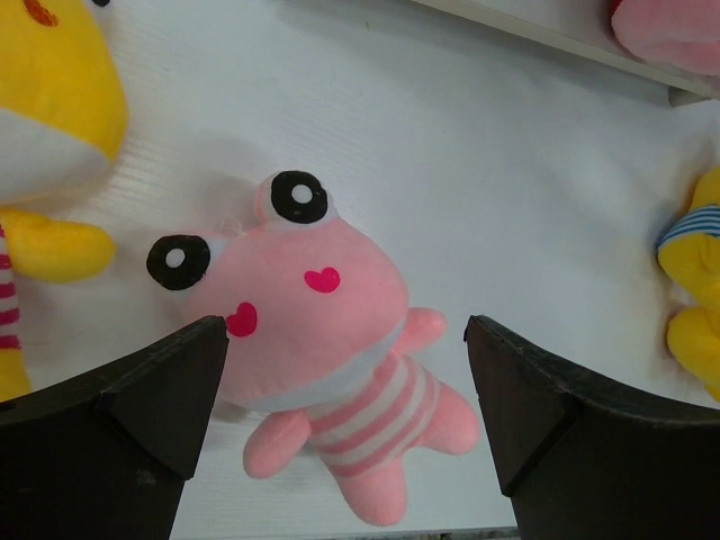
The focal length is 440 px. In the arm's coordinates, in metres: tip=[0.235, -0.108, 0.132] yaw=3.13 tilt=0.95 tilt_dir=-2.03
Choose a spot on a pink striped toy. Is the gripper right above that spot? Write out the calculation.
Pink striped toy: pixel (311, 298)
Spot straight below the gripper: (291, 307)
Error right in the image ≈ 0.009 m
Error up in the image ≈ 0.004 m
Image right, in the arm's axes = (cos(yaw), sin(yaw)) = (cos(3.13), sin(3.13)) = (-1.000, 0.012)
Image up, in the arm's axes = (-sin(yaw), cos(yaw)) = (-0.012, -1.000)
Move = error right · image right + error up · image up = 0.009 · (-1.000, 0.012) + 0.004 · (-0.012, -1.000) = (-0.009, -0.004) m
Goal = tip + move = (0.235, -0.108) + (-0.009, -0.004) = (0.226, -0.112) m
Length of the move = √((-0.009)² + (-0.004)²) = 0.010 m
Lined up (within 0.02 m)? 0.010 < 0.02, so yes
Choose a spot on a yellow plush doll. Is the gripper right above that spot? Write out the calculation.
Yellow plush doll: pixel (63, 107)
Spot straight below the gripper: (291, 307)
Error right in the image ≈ -0.081 m
Error up in the image ≈ 0.077 m
Image right, in the arm's axes = (cos(yaw), sin(yaw)) = (cos(3.13), sin(3.13)) = (-1.000, 0.012)
Image up, in the arm's axes = (-sin(yaw), cos(yaw)) = (-0.012, -1.000)
Move = error right · image right + error up · image up = -0.081 · (-1.000, 0.012) + 0.077 · (-0.012, -1.000) = (0.080, -0.078) m
Goal = tip + move = (0.235, -0.108) + (0.080, -0.078) = (0.315, -0.186) m
Length of the move = √(0.080² + (-0.078)²) = 0.112 m
Lined up (within 0.02 m)? 0.112 ≥ 0.02, so no
